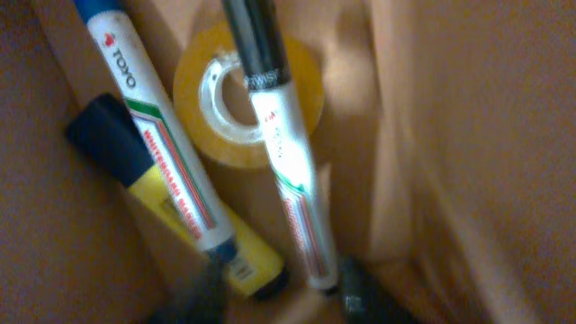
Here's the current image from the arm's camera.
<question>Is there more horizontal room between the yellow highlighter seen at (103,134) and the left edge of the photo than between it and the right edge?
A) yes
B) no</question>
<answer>B)</answer>
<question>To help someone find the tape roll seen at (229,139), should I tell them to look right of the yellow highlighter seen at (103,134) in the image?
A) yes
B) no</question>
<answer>A)</answer>
